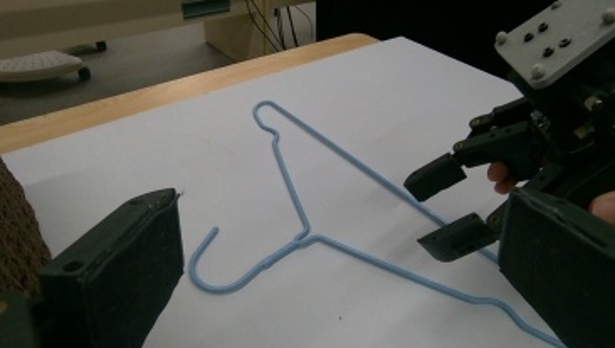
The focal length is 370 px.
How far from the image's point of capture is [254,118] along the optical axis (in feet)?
1.430

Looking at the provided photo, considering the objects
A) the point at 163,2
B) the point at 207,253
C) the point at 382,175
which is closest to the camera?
the point at 207,253

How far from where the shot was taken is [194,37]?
6.834 feet

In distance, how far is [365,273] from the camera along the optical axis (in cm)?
28.0

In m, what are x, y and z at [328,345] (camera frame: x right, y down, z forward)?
(0.014, 0.112, 0.235)

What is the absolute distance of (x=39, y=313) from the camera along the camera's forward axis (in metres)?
0.059

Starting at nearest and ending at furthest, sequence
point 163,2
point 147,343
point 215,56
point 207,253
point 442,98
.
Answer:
point 147,343 < point 207,253 < point 442,98 < point 163,2 < point 215,56

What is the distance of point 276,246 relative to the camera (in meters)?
0.295

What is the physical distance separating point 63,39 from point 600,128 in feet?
4.833

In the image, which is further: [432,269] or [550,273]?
[432,269]

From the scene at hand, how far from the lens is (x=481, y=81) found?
0.558 m

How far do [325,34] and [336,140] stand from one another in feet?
3.954

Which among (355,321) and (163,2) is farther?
(163,2)

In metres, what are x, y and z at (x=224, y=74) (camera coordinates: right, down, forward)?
(-0.126, -0.150, 0.554)

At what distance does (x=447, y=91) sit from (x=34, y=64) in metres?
1.700

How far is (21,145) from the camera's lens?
0.390 m

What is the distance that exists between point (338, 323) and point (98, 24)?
4.605 feet

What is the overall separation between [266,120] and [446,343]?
0.300 m

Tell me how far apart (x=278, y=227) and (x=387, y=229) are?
0.311 ft

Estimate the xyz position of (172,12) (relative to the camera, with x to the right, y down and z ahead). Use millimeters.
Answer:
(-524, -624, 1414)

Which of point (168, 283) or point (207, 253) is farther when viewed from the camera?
point (207, 253)

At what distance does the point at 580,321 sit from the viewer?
0.228ft

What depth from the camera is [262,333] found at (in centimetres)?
23.9
